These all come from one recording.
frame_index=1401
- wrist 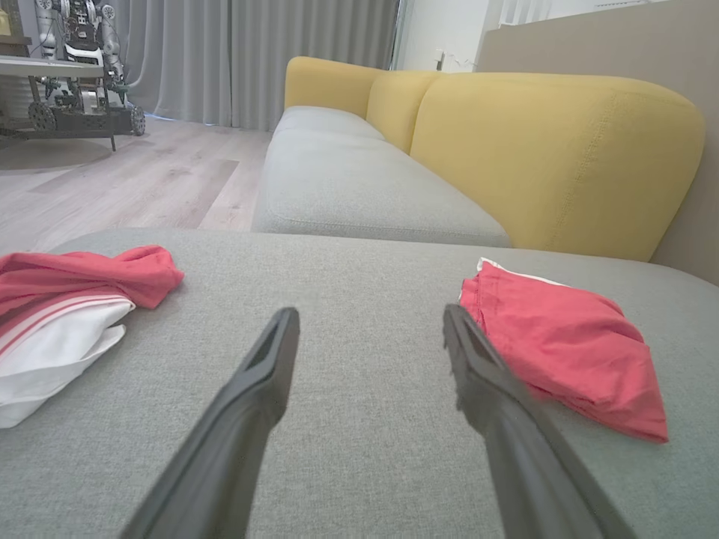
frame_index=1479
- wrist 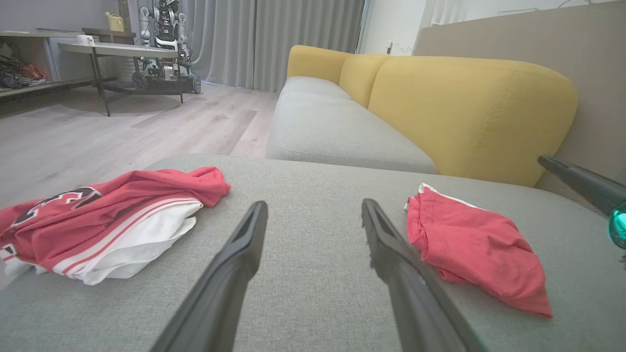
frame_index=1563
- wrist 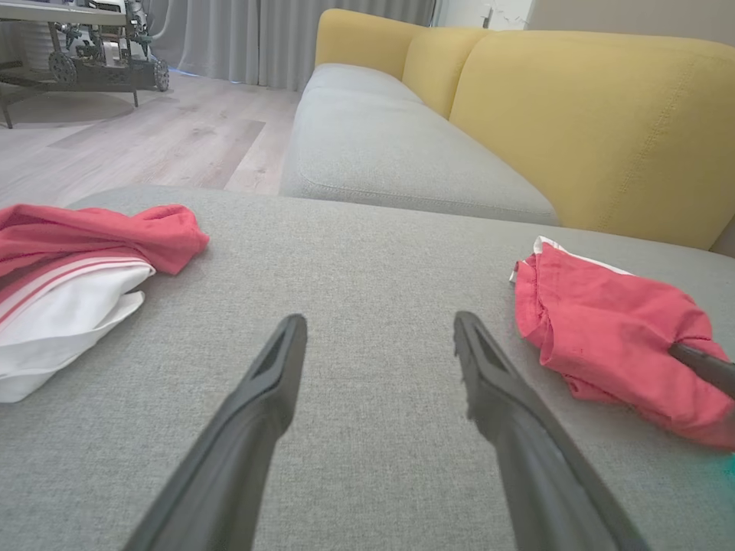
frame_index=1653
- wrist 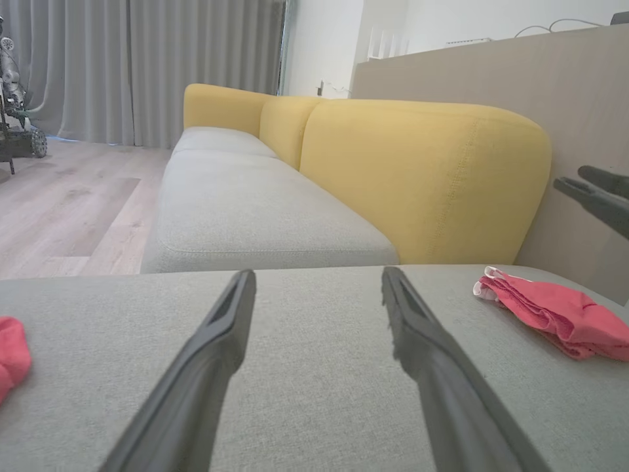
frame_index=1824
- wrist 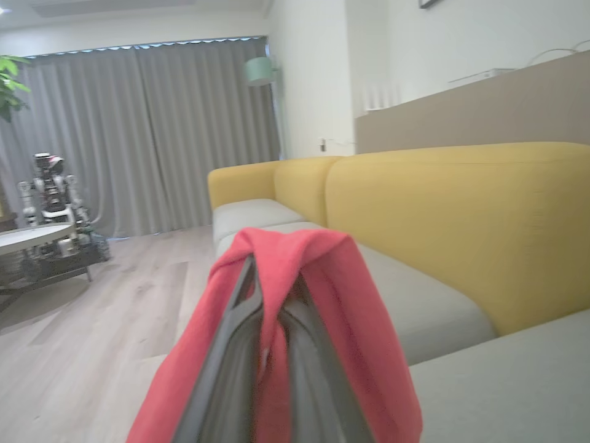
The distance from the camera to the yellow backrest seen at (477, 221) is 0.7 meters.
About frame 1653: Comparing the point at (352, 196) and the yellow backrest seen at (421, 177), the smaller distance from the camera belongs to the yellow backrest seen at (421, 177).
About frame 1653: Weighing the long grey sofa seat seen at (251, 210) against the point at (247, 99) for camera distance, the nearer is the long grey sofa seat seen at (251, 210).
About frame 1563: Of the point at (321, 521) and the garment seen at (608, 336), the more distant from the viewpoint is the garment seen at (608, 336).
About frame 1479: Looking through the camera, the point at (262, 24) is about 3.2 meters away.
